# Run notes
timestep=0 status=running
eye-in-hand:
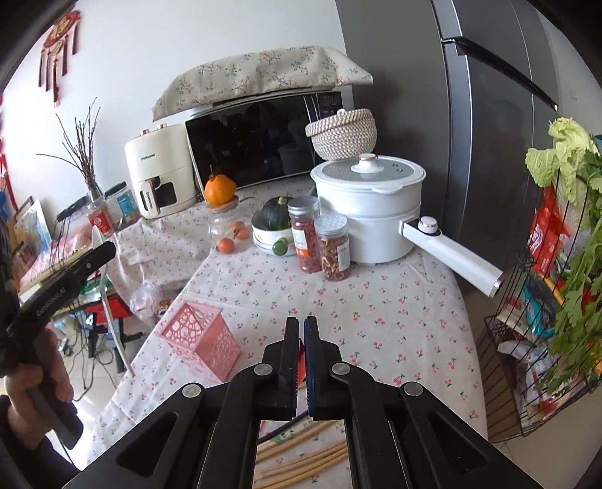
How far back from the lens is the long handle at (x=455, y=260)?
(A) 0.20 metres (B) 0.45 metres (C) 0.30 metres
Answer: C
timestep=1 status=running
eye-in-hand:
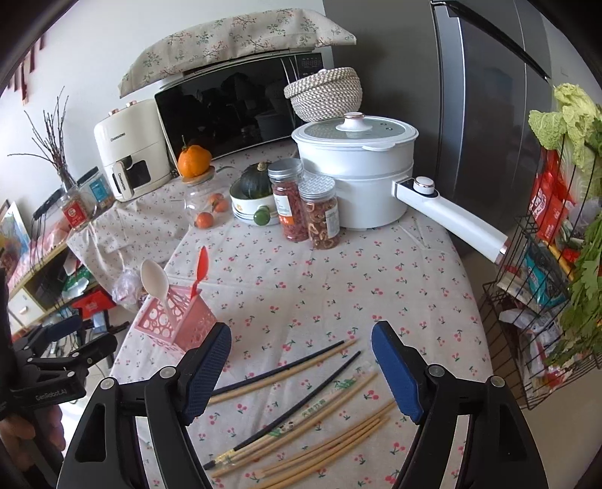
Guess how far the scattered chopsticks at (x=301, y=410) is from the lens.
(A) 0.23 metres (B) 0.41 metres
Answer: A
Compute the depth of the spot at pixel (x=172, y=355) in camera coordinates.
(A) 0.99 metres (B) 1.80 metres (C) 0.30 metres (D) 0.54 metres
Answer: C
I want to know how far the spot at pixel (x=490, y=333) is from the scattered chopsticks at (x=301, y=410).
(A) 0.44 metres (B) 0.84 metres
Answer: A
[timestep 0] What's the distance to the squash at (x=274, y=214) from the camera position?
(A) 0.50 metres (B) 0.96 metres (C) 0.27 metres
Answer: A
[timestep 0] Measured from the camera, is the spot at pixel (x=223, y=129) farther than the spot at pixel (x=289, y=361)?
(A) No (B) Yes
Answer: B
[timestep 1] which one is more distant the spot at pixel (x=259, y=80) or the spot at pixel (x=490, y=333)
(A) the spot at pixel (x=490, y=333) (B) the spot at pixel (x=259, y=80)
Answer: B
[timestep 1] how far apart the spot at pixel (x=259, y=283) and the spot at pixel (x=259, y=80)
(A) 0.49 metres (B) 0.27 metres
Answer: A
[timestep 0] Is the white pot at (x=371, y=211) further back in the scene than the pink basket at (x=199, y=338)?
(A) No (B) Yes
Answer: B
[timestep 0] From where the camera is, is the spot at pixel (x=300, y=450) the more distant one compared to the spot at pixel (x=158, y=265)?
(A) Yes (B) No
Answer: B
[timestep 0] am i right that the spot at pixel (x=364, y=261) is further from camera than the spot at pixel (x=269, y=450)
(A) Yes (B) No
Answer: A
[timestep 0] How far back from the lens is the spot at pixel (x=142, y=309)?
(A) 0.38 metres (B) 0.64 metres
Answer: B
